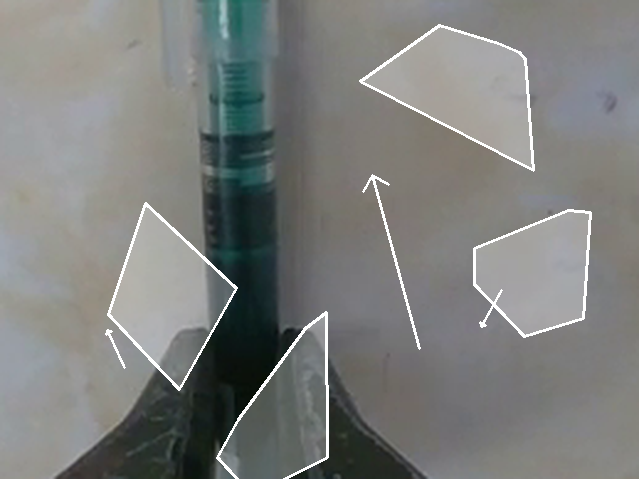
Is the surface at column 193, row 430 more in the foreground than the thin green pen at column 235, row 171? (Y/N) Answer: Y
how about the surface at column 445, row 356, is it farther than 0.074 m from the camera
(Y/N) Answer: Y
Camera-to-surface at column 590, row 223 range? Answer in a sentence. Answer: Its depth is about 0.156 m.
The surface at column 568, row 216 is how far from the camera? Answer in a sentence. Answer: Its depth is about 0.155 m.
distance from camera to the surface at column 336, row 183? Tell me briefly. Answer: Around 0.150 m.
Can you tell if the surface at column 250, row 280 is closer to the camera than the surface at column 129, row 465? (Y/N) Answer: N
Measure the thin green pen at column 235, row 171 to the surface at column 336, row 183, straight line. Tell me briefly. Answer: 0.020 m
